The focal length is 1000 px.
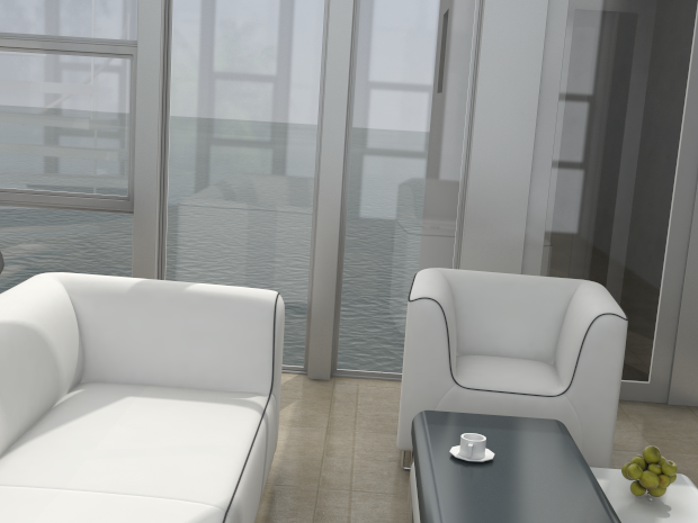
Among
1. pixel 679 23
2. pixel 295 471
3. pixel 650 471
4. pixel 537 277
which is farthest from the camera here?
pixel 679 23

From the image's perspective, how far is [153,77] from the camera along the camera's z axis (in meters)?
4.86

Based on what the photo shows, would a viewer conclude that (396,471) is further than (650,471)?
Yes

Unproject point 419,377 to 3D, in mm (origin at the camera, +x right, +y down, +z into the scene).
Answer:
(268, 443, 3801)

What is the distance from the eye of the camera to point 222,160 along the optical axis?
5029 mm

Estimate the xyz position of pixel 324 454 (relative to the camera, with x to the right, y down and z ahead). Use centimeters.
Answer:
(-10, 78, 401)

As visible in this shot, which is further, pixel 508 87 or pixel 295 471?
pixel 508 87

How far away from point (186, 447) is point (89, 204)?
2.45m

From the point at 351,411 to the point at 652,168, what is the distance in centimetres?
188

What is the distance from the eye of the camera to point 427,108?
16.3 feet

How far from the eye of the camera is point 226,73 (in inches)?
195

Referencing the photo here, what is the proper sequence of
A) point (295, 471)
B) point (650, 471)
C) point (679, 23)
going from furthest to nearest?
1. point (679, 23)
2. point (295, 471)
3. point (650, 471)

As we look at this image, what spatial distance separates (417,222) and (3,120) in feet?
7.02

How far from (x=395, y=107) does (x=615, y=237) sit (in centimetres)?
126

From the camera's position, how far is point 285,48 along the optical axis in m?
4.93

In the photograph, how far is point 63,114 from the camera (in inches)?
197

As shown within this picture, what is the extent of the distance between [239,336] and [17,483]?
1128 mm

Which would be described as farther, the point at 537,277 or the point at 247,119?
the point at 247,119

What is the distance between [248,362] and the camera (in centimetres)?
353

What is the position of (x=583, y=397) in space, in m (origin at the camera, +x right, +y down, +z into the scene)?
(0.88, 0.51, 3.74)

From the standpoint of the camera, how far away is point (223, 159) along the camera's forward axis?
5.03 metres

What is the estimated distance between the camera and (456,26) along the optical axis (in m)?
4.89

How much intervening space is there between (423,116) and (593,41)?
87 centimetres
